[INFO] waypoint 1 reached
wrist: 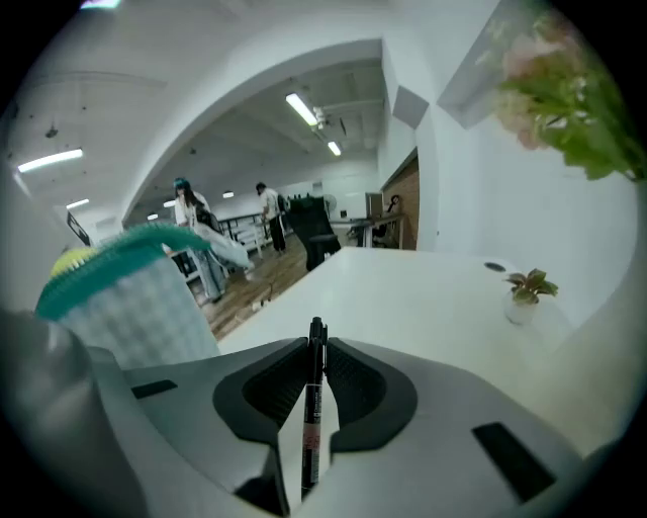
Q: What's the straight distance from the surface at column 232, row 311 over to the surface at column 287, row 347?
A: 190.6 centimetres
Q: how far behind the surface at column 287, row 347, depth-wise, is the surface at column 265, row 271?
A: 256.2 centimetres
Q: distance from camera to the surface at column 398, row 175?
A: 240.1 centimetres
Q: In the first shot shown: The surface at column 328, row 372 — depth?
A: 9.8 centimetres
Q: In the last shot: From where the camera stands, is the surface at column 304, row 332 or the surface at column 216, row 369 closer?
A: the surface at column 216, row 369
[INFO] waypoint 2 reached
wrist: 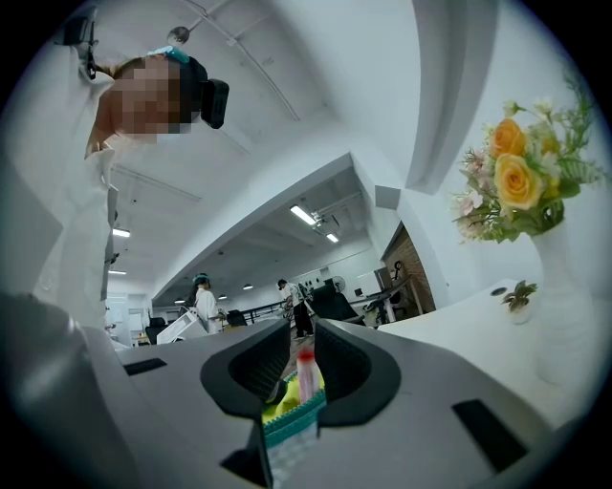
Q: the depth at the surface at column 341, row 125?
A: 130.8 centimetres
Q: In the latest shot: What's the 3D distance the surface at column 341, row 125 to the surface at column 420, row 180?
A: 112.4 centimetres
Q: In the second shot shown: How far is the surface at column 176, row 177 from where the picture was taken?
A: 191.9 centimetres
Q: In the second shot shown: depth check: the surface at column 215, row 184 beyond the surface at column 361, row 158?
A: yes
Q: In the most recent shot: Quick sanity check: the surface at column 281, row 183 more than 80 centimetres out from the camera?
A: yes
